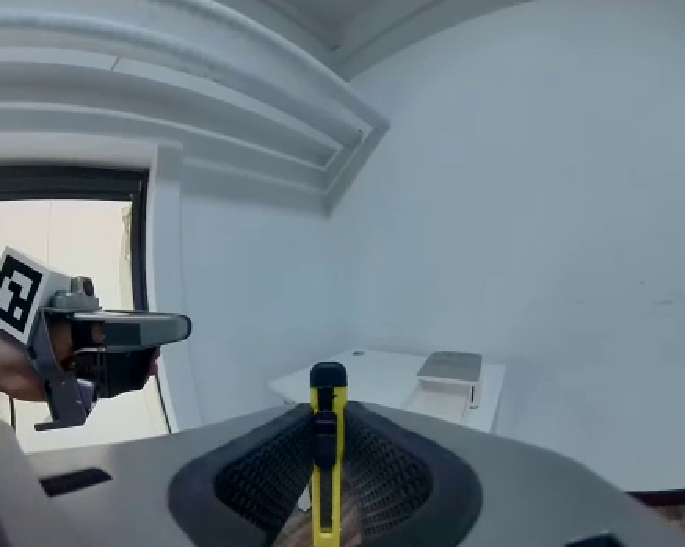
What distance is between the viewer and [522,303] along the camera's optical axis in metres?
0.86

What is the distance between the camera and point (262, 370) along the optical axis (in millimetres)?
1122

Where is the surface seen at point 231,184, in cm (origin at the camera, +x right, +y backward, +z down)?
(-55.2, -108.4, -45.2)

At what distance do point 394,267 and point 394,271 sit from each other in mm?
25

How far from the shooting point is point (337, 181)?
59.40 inches

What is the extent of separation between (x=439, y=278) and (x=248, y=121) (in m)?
1.26

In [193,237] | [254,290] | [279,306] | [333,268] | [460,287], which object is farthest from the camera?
[333,268]

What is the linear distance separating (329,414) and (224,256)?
1101 mm

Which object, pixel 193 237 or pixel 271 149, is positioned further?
pixel 271 149

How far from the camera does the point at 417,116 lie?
112.6cm

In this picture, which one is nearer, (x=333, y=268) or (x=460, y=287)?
(x=460, y=287)

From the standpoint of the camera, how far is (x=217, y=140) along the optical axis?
3.379 feet

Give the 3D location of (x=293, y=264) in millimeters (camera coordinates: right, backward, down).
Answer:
(-277, -1332, -55)

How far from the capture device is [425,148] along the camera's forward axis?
43.93 inches

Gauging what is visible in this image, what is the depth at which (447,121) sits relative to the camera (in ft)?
3.37

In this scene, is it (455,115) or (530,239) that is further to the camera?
(455,115)

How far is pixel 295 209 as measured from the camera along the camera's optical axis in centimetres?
137.4

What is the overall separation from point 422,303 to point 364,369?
0.44 m

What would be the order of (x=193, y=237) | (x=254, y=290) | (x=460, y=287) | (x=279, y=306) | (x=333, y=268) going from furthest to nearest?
(x=333, y=268), (x=279, y=306), (x=254, y=290), (x=460, y=287), (x=193, y=237)

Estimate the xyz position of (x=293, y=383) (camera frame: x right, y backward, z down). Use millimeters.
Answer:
(-199, -903, 451)

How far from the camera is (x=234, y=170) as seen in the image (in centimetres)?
109.8

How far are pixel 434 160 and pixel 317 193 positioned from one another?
2.478 ft

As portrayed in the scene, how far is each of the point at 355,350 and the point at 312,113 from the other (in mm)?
1296
